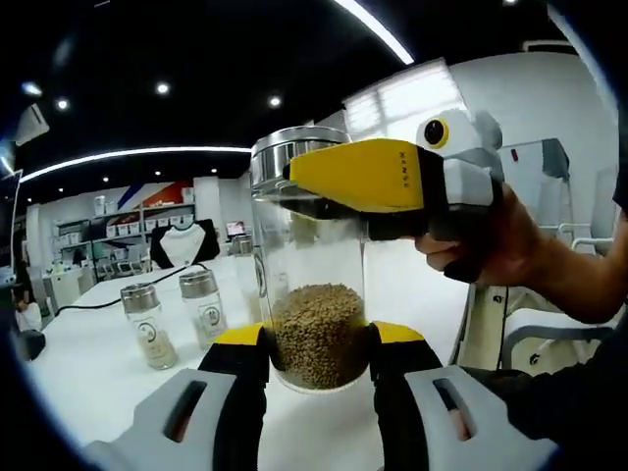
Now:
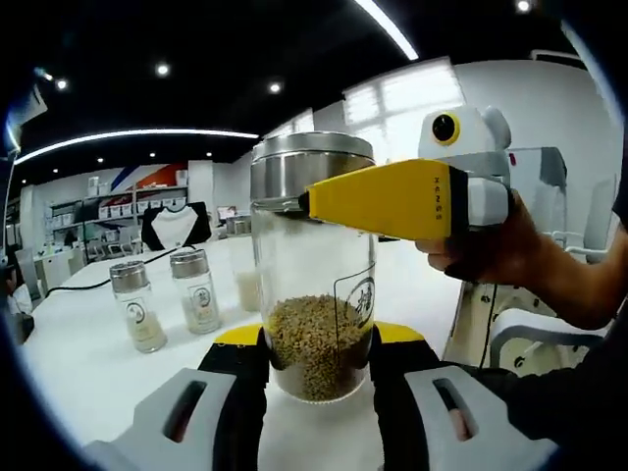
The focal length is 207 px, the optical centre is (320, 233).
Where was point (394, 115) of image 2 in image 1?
[395, 121]
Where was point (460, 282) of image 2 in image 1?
[468, 285]
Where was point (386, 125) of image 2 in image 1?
[387, 131]
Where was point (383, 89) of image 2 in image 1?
[381, 96]
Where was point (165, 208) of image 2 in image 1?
[172, 226]
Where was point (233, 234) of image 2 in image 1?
[239, 253]
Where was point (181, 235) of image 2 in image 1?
[189, 252]
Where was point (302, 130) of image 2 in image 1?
hidden
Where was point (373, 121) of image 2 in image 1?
[374, 128]
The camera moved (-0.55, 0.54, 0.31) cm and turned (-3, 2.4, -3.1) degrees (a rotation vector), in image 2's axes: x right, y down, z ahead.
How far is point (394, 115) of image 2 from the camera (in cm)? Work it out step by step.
Match in image 1: (395, 121)
Lens distortion: too large to triangulate
Depth ~ 212.5 cm
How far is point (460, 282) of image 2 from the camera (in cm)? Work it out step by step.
Match in image 1: (468, 285)
Lens distortion: too large to triangulate
Depth ~ 25.1 cm
